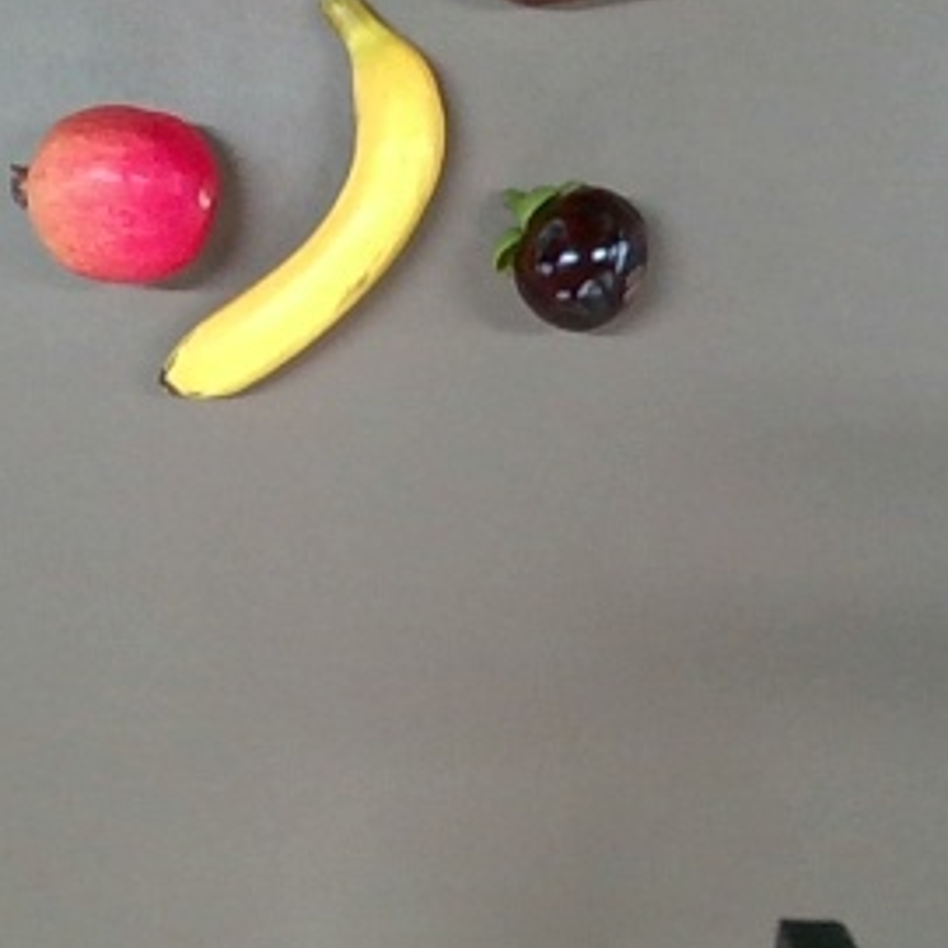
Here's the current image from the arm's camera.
Question: quick one: x, y, z of the banana from the camera in millimeters? axes x right, y down, z forward.
Answer: (-63, -81, 587)

